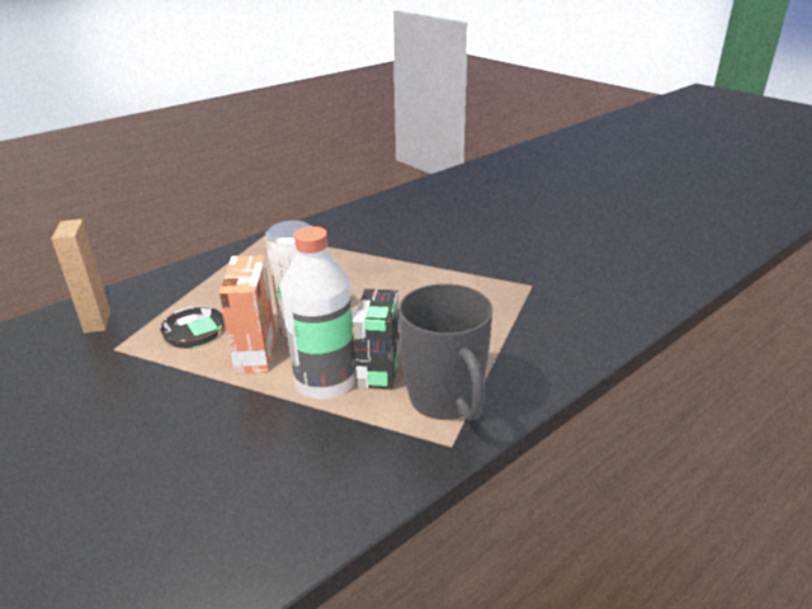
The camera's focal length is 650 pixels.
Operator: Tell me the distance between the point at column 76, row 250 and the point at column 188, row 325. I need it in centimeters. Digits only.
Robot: 14.8
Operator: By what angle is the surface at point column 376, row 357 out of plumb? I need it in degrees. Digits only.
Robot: 0
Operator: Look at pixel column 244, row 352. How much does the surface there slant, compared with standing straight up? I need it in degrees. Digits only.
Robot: 0
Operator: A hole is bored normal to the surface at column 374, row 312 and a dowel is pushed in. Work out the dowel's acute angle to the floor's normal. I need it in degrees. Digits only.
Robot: 0
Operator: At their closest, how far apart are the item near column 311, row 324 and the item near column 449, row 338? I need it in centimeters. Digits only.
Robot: 5.3
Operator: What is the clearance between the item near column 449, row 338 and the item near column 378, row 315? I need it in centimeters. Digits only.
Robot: 1.0
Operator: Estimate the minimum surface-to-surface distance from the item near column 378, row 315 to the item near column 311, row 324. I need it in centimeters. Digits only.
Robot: 0.5
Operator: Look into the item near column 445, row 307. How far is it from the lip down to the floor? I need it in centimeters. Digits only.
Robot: 10.5
